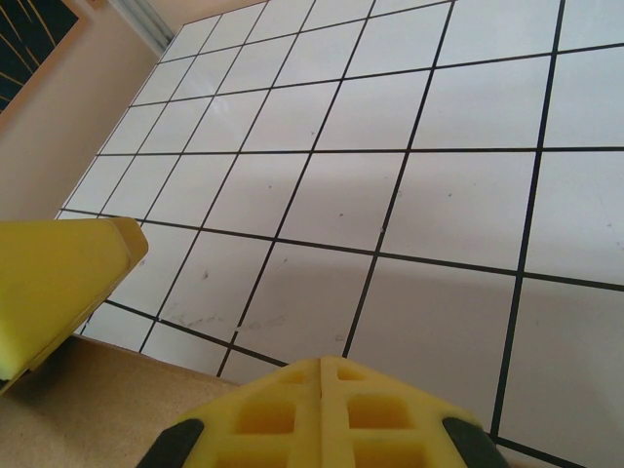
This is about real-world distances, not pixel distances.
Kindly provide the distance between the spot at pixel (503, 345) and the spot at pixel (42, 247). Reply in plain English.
Straight-line distance, the spot at pixel (503, 345) to the spot at pixel (42, 247): 23.6 cm.

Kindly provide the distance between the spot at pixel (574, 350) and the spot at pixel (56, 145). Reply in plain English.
Straight-line distance, the spot at pixel (574, 350) to the spot at pixel (56, 145): 71.1 cm.

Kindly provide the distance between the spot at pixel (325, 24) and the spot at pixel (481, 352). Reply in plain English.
Straight-line distance, the spot at pixel (325, 24) to the spot at pixel (481, 352): 43.6 cm.

